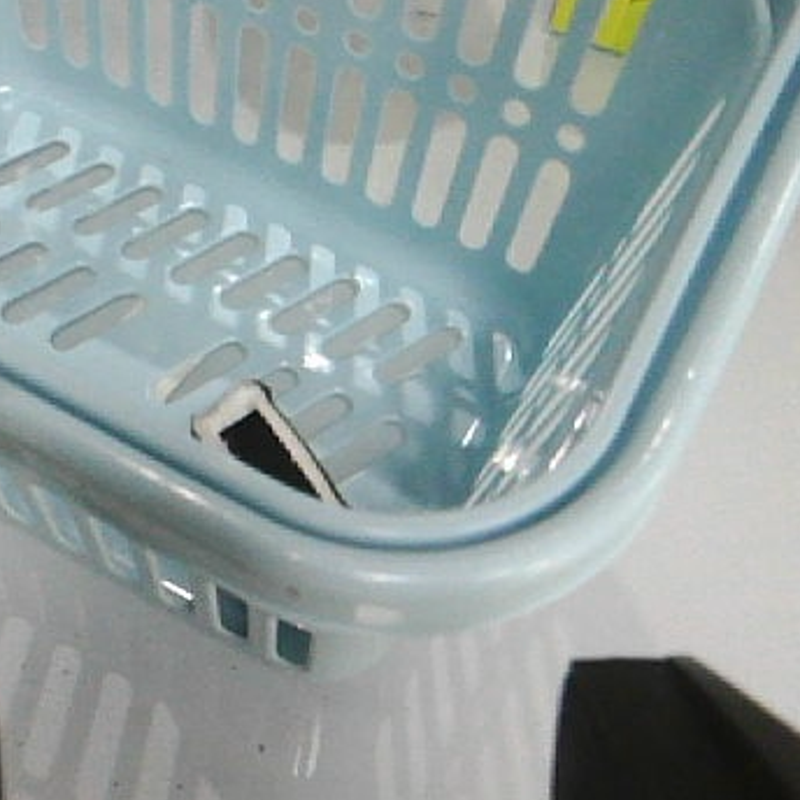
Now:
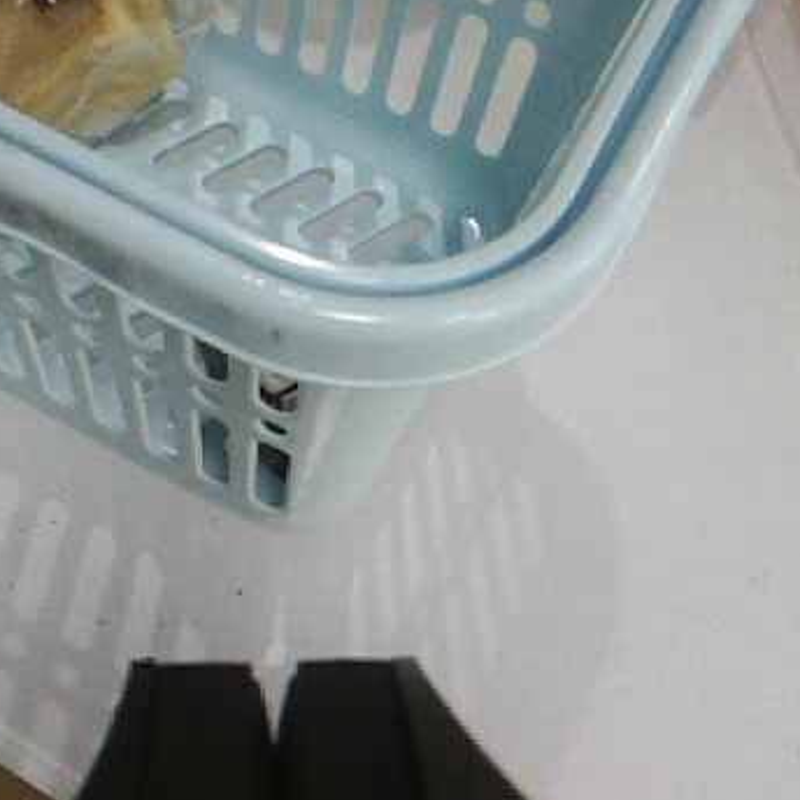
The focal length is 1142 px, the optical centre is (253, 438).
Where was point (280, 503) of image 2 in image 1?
[303, 663]
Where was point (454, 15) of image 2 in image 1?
[483, 134]
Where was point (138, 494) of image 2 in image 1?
[154, 639]
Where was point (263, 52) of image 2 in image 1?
[283, 161]
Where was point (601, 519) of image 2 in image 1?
hidden
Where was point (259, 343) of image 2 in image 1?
[275, 593]
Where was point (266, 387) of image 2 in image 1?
hidden
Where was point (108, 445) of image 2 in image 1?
[123, 586]
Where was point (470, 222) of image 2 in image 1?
[501, 337]
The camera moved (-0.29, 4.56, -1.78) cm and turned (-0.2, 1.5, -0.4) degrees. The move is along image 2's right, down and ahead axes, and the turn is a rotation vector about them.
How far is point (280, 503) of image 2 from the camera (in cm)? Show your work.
Same point in image 1: (303, 663)
Lens distortion: small
With the camera's turn undone = (303, 663) rotated by (0.2, -1.5, 0.4) degrees = (271, 659)
Disparity in y = 659 − 503 = 156 px
Pixels from centre = 659 − 438 = 221 px
Depth = (focal length × move down − pixels from centre × move ahead) / disparity = (1142 × 4.56 − 221 × (-1.78)) / 156 = (5207.52 − (-393.38)) / 156 = 5600.9 / 156 = 35.9 cm
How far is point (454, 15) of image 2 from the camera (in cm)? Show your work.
Same point in image 1: (483, 134)
Lens distortion: small
With the camera's turn undone = (483, 134) rotated by (0.2, -1.5, 0.4) degrees = (454, 133)
Disparity in y = 133 − 15 = 118 px
Pixels from centre = 133 − 438 = -305 px
Depth = (focal length × move down − pixels from centre × move ahead) / disparity = (1142 × 4.56 − (-305) × (-1.78)) / 118 = (5207.52 − 542.9) / 118 = 4664.62 / 118 = 39.5 cm
